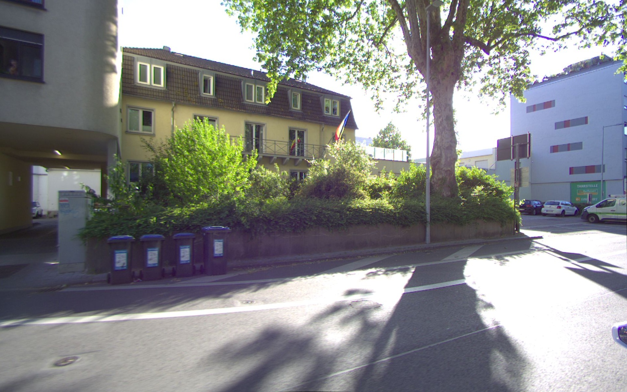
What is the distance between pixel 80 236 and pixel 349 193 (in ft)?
28.1

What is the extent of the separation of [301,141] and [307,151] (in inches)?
40.6

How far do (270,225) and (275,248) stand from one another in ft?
2.25

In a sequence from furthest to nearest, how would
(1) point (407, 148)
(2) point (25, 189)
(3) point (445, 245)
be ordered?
(1) point (407, 148), (2) point (25, 189), (3) point (445, 245)

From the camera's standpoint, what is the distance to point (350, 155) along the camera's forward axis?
671 inches

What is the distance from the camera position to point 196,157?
8.57 m

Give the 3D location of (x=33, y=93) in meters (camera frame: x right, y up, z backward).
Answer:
(-8.44, 3.01, -9.62)

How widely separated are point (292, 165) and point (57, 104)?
16485 mm

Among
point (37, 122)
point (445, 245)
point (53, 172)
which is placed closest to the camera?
point (37, 122)

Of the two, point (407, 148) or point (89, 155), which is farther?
point (407, 148)

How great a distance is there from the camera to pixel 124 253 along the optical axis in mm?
6533

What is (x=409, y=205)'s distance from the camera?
1236 centimetres

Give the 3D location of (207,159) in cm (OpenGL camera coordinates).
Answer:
(-293, 101, -869)

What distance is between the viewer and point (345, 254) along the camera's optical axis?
32.2ft

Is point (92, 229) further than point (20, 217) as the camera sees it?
No

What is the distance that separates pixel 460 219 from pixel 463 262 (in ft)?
17.1

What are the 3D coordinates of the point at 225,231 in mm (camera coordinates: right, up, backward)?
(-2089, -736, -7432)

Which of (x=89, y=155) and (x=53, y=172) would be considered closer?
(x=89, y=155)

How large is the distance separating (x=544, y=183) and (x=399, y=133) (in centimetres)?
1961

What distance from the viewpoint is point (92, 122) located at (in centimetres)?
1040

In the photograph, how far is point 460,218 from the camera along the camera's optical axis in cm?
1309

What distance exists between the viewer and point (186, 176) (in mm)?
8670

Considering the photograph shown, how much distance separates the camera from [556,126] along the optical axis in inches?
1604
